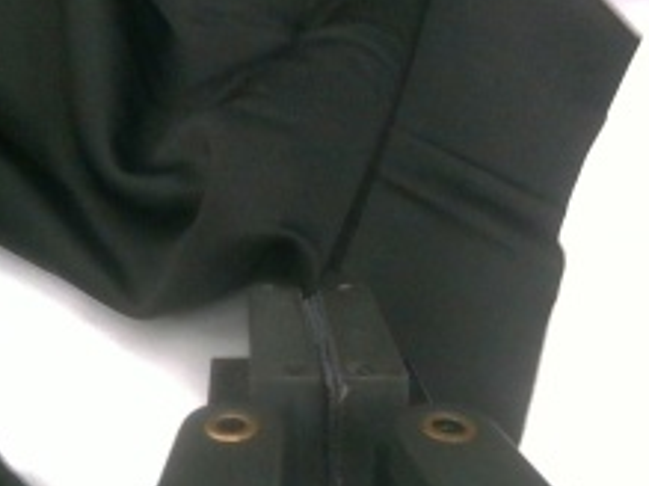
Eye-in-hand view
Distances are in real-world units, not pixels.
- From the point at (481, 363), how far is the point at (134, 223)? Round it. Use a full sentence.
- The point at (481, 363) and the point at (134, 223) are 8 centimetres apart.
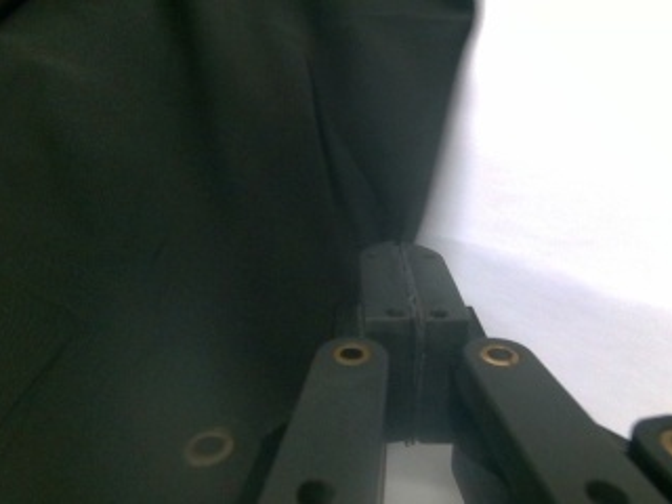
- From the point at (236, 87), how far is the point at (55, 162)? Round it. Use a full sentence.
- The point at (236, 87) and the point at (55, 162) are 7 centimetres apart.
